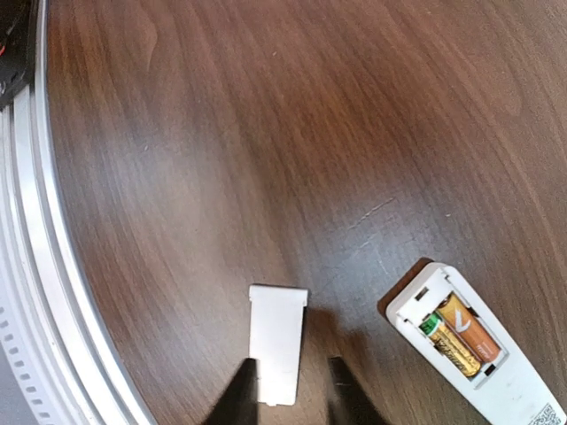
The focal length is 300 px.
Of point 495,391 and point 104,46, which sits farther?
point 104,46

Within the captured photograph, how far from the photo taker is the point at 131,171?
14.9cm

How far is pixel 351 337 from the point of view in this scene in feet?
0.434

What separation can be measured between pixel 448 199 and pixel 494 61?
95 mm

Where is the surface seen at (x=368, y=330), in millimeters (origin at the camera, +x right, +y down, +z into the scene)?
(38, 57, 132)

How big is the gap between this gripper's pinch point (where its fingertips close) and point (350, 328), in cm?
4.9

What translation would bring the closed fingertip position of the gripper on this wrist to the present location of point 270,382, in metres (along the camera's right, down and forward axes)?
(-0.010, 0.031, 0.040)

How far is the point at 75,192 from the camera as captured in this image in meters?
0.153

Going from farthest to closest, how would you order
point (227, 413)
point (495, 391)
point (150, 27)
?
point (150, 27)
point (495, 391)
point (227, 413)

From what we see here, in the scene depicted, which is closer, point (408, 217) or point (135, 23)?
point (408, 217)

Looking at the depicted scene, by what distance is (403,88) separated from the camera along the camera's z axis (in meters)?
0.138

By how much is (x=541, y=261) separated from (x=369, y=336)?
0.352ft

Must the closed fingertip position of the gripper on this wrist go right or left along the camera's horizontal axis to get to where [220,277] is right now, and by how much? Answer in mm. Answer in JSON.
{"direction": "left", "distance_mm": 34}

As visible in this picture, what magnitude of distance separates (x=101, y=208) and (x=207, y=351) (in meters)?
0.099

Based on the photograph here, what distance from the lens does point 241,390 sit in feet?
0.230

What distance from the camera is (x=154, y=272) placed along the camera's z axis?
5.65 inches

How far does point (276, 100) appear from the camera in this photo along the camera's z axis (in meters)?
0.144

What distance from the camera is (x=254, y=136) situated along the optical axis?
0.471 feet

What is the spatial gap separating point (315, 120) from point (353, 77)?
3.2cm

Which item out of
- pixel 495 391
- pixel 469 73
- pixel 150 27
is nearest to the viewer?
pixel 495 391

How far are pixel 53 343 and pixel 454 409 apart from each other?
0.253 m

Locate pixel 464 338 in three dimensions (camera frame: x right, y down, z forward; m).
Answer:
(0.078, 0.056, 0.109)

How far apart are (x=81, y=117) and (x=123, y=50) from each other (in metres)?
0.051

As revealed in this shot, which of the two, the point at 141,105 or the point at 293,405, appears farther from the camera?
the point at 141,105

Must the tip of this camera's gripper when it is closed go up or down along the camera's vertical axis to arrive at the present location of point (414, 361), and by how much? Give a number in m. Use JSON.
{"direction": "down", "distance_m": 0.021}

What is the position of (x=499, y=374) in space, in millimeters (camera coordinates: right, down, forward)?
(100, 78, 103)

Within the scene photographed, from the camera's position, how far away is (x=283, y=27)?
0.147 meters
